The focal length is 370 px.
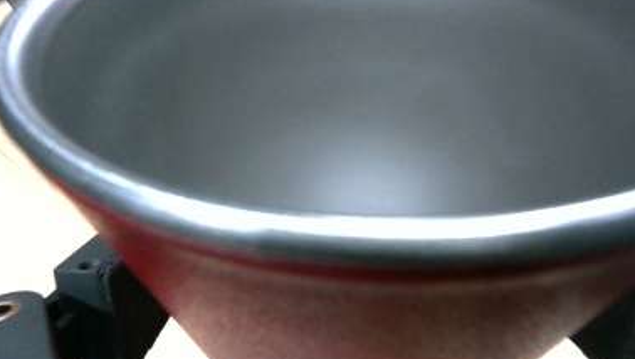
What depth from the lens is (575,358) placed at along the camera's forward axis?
0.444 feet

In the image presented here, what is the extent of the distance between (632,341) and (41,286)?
0.220 m

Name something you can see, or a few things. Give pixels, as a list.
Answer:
- cup (341, 150)

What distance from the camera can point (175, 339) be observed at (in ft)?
0.507

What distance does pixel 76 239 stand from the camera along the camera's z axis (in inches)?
7.60

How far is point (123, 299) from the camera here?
7.1cm

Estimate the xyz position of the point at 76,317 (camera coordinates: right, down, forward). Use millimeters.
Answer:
(-46, 26, 69)

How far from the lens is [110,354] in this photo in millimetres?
70

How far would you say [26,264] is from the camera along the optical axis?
183 millimetres

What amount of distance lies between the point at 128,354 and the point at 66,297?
0.017m

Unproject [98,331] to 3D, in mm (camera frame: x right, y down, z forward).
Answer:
(-42, 29, 69)

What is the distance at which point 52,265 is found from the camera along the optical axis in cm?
18.2

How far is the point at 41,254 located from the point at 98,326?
0.155 metres

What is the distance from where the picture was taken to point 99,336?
0.229ft
